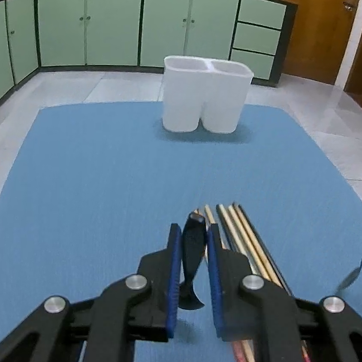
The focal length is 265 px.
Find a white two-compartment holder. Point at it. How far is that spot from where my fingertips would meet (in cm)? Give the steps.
Where the fingertips would meet: pixel (193, 237), depth ≈ 13.1 cm
White two-compartment holder: pixel (205, 98), depth ≈ 44.7 cm
Forward = object depth − fingertip depth = 44.7 − 13.1 = 31.6 cm
Right of the fingertips ≈ 2.1 cm
Down from the fingertips ≈ -15.8 cm
Straight-line distance = √(forward² + right² + down²) = √(31.6² + 2.1² + (-15.8)²) = 35.4 cm
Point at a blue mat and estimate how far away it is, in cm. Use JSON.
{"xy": [106, 188], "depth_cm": 35.2}
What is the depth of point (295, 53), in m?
2.48
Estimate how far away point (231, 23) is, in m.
1.83
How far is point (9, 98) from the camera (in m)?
1.58
